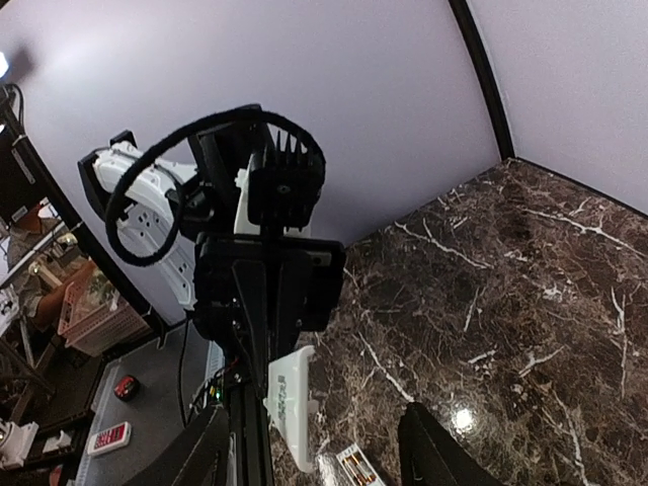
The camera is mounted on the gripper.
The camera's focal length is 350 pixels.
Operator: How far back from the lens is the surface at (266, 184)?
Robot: I'd estimate 175 millimetres.
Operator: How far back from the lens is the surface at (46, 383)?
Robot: I'd estimate 2393 millimetres.
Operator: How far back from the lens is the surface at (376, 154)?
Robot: I'd estimate 750 millimetres.
